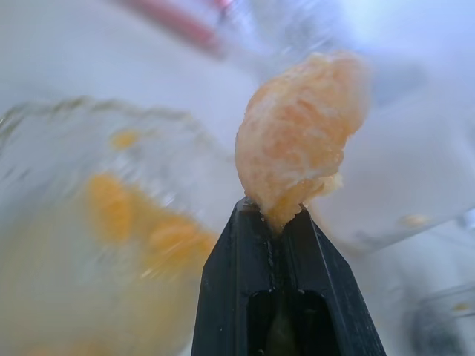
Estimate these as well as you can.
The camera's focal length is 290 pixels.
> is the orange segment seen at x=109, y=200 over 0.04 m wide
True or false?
false
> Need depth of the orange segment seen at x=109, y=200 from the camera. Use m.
About 0.180 m from the camera.
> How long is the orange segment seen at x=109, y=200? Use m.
About 0.044 m, I think.
